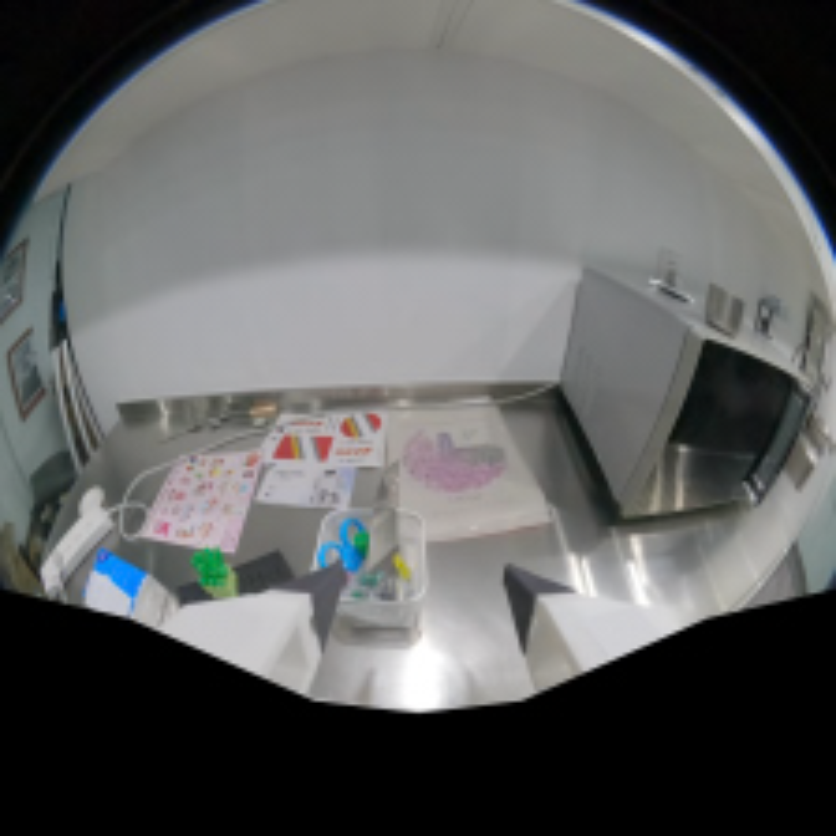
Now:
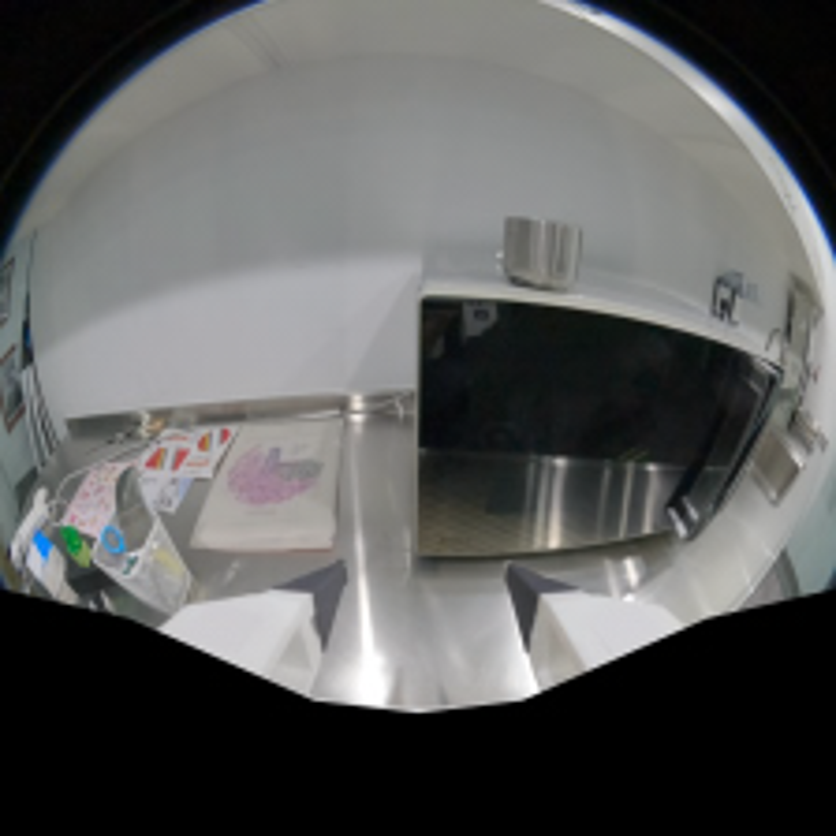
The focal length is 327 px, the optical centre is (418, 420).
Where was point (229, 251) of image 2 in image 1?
[394, 228]
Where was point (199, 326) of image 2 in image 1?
[346, 303]
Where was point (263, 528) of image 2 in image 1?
[475, 512]
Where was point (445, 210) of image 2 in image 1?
[597, 230]
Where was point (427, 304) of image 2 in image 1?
[706, 343]
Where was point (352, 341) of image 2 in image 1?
[511, 334]
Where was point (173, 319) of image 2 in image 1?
[309, 291]
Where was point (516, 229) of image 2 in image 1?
[724, 298]
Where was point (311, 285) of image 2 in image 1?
[481, 277]
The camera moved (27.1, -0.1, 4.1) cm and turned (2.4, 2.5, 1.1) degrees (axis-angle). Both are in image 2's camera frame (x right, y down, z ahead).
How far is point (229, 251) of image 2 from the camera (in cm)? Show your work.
In image 1: (394, 228)
Lens distortion: too large to triangulate
Depth ~ 45.4 cm
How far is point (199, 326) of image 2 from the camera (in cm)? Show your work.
In image 1: (346, 303)
Lens distortion: too large to triangulate
Depth ~ 51.5 cm
